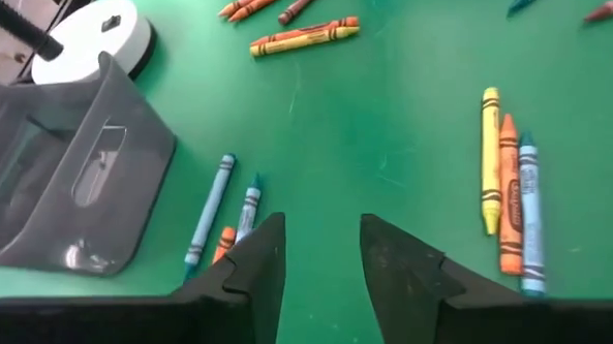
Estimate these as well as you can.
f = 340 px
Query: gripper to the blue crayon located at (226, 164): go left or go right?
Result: left
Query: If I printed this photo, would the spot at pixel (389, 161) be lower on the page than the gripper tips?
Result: no
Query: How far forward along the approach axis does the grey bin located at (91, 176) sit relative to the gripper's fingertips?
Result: 84 millimeters
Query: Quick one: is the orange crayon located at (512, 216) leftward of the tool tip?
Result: no
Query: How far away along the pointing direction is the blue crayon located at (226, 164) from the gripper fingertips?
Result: 127 millimeters
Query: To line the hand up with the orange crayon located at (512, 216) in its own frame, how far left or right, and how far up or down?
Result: right 101 millimeters, then down 25 millimeters
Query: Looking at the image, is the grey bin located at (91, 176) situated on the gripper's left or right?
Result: left
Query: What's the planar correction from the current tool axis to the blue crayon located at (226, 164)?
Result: left 57 millimeters, then down 22 millimeters
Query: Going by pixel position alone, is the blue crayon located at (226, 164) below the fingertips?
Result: no
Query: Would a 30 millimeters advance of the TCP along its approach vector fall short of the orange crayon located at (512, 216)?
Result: yes
